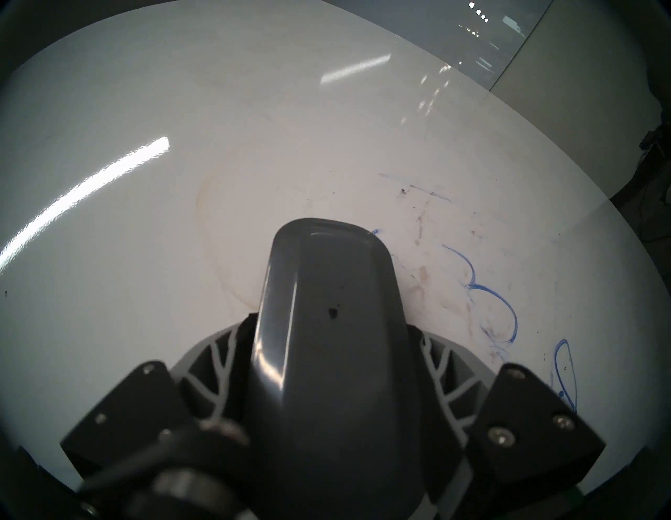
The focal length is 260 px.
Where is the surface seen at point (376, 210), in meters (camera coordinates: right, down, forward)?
(0.031, -0.034, 0.183)

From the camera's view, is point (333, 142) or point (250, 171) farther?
point (333, 142)

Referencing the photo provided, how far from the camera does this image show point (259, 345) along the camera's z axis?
0.273 ft

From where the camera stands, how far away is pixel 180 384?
0.064m

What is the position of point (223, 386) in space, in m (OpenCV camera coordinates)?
(-0.031, 0.036, 0.067)

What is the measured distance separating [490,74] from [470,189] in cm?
178.2

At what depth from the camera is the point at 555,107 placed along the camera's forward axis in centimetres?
126.8

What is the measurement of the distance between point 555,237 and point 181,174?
37.2 cm

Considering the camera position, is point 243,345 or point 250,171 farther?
point 250,171

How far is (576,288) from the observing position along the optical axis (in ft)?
0.748

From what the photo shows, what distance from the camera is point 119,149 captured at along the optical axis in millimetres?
139

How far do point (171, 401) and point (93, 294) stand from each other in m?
0.082

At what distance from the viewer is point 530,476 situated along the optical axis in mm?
36

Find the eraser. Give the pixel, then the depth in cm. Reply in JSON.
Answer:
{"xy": [326, 308], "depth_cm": 9.3}

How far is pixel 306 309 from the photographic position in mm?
91

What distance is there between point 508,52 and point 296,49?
1731mm

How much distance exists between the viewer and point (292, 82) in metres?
0.246

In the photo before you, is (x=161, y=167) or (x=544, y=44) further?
(x=544, y=44)
